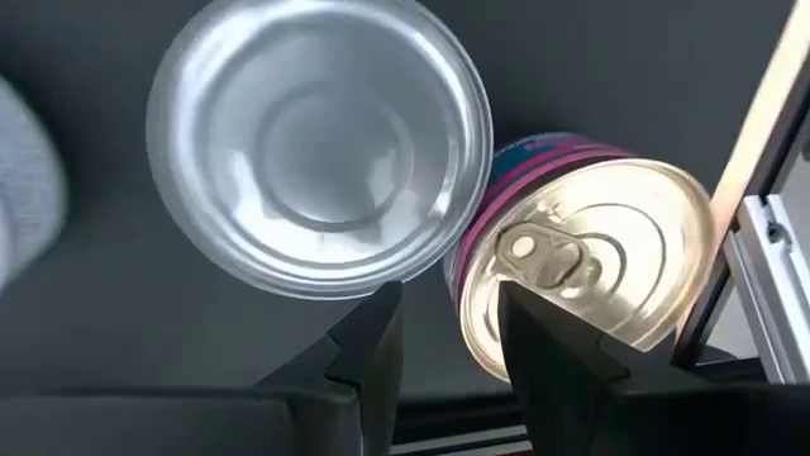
Horizontal centring check: should the gold-lid tin @ x=585, y=271 move left or right, with the camera held still?
Answer: left
Given that the gold-lid tin @ x=585, y=271 won't move, must the silver tin @ x=319, y=142 go left or right to reach it?
Answer: right
which way vertically in the image should the gripper go to back away from the silver tin @ x=319, y=142, down or up?
Answer: down
To drag the gold-lid tin @ x=585, y=271 across to the silver tin @ x=319, y=142, does it go up or down in the image?
Answer: up
